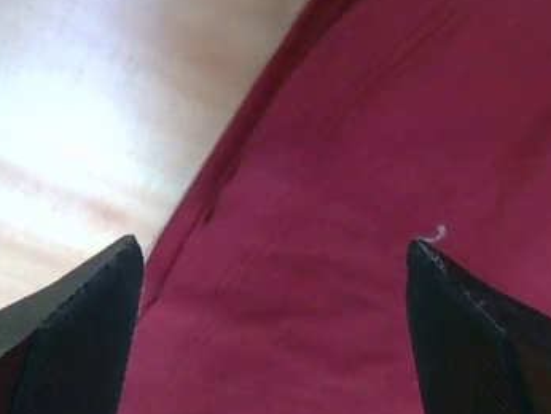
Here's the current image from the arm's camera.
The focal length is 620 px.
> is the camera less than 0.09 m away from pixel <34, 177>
No.
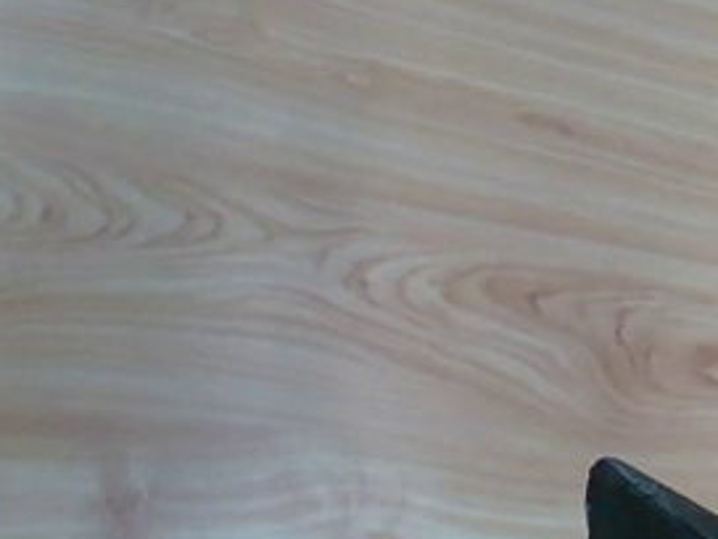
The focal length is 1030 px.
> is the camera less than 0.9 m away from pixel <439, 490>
Yes.
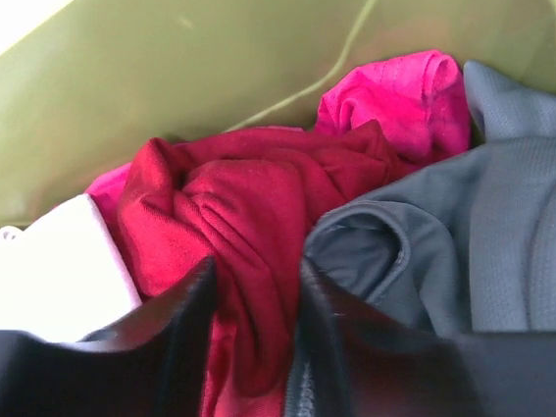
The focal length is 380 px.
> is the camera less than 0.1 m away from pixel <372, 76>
No.
